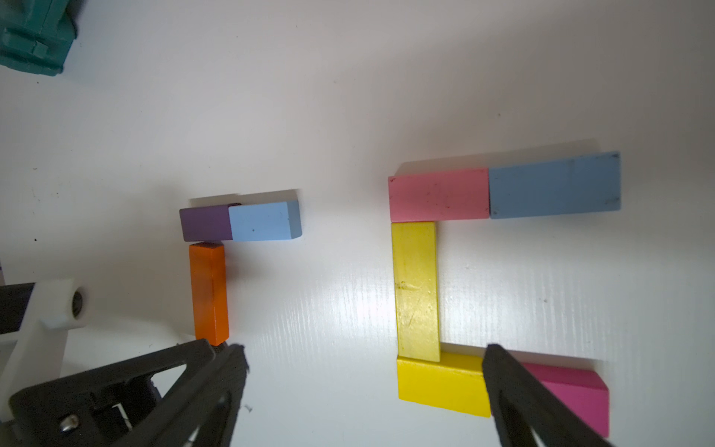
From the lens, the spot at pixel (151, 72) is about 243 millimeters away.
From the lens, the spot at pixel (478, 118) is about 160 millimeters away.
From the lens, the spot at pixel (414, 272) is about 168 millimeters away.
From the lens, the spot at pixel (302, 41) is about 191 millimeters away.
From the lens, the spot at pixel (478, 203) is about 150 millimeters away.
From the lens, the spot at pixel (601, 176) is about 129 millimeters away.
